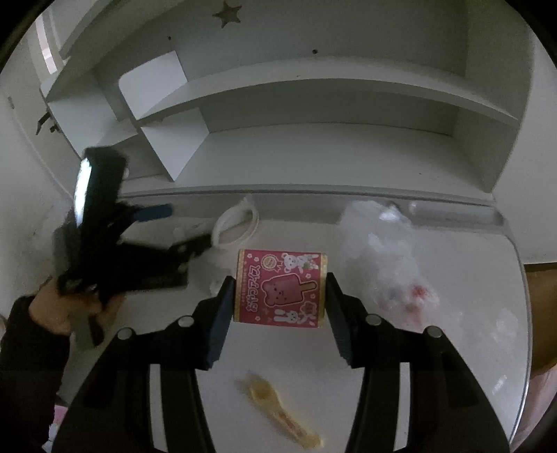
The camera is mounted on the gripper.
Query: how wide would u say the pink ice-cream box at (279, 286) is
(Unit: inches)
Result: ~1.8 in.
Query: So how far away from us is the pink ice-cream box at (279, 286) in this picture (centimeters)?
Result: ~10.6 cm.
